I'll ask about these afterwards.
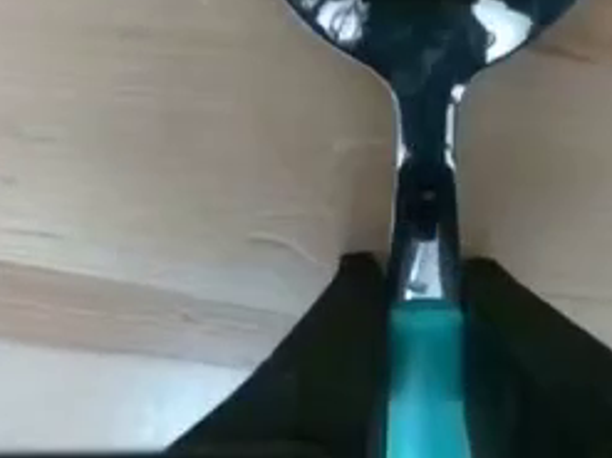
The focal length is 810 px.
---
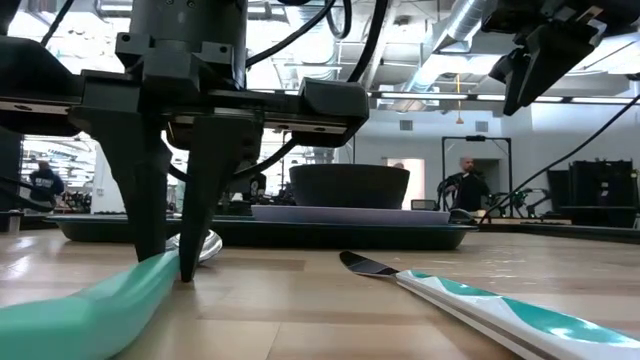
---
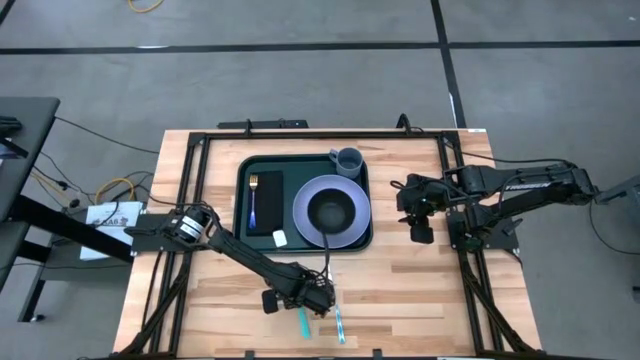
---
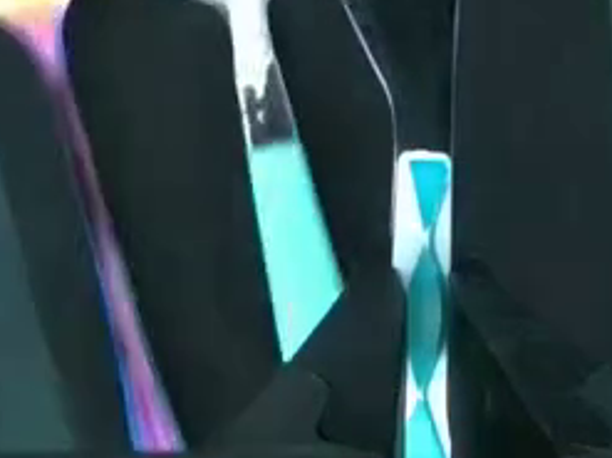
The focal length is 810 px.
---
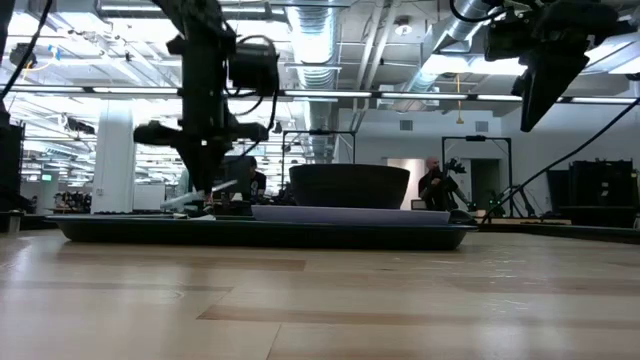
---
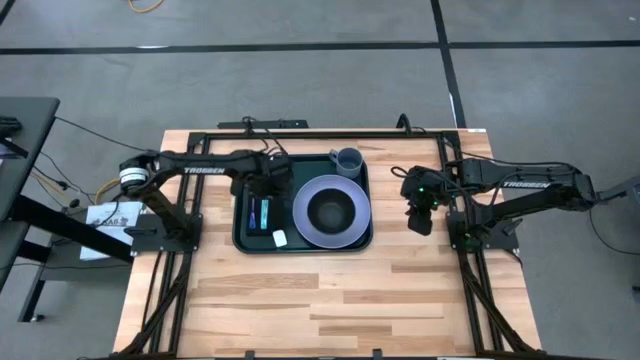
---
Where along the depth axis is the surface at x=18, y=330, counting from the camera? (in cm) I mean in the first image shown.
11.2 cm
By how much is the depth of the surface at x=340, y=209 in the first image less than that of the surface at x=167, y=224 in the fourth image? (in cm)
6.8 cm
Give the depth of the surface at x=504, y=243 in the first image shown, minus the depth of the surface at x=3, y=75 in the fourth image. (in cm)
-6.3 cm
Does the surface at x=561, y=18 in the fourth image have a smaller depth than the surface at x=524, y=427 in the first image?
no
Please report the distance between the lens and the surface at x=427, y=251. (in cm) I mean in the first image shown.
9.6 cm
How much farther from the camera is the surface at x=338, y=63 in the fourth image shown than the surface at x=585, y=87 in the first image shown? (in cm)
6.7 cm
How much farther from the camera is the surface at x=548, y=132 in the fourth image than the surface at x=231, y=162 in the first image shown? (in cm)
6.1 cm
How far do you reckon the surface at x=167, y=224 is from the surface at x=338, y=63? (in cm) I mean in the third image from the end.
4.9 cm
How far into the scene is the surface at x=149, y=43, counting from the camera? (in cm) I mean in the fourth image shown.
15.7 cm
